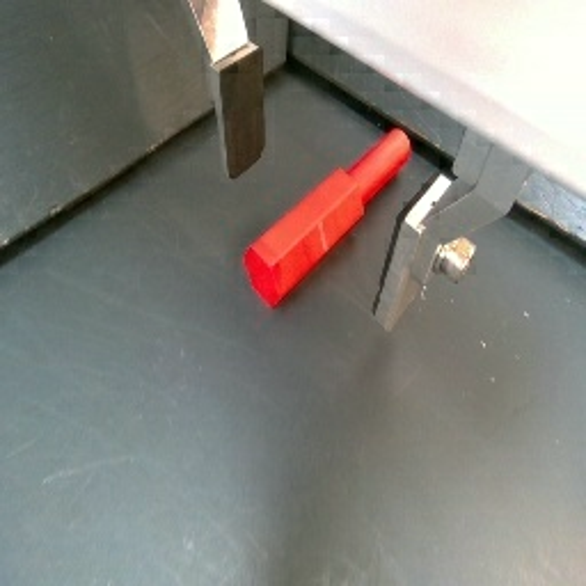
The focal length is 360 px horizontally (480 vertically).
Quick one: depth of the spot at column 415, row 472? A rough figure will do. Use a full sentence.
The camera sees the spot at column 415, row 472 at a depth of 12 centimetres.
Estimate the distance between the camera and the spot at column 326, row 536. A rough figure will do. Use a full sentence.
The camera is separated from the spot at column 326, row 536 by 11 centimetres.
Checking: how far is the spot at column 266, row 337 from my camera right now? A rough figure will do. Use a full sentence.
Judging by eye, the spot at column 266, row 337 is 15 centimetres from the camera.
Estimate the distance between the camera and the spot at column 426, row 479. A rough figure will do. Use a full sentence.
The camera sees the spot at column 426, row 479 at a depth of 12 centimetres.
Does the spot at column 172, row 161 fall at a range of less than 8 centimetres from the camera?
no
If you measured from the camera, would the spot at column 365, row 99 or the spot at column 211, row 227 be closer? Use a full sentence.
The spot at column 365, row 99 and the spot at column 211, row 227 differ in depth, and the closer of them is the spot at column 211, row 227.
